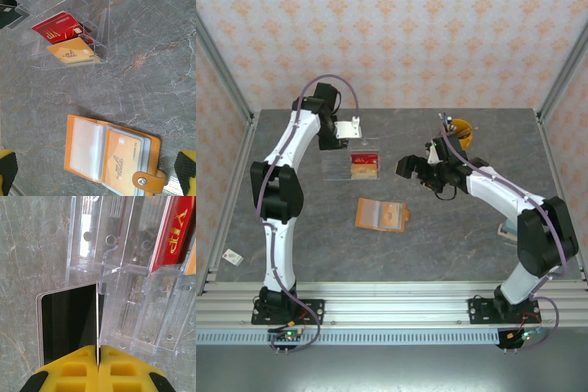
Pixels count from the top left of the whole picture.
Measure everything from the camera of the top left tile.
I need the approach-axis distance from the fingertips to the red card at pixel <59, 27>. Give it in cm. approx. 17.9 cm
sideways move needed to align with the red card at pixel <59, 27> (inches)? left: 2.0 in
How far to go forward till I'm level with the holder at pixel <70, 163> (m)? approx. 0.134 m
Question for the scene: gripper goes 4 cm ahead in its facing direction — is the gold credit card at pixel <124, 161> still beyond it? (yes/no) yes
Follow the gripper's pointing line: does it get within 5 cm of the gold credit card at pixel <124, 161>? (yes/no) no
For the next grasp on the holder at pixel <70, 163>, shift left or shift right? left
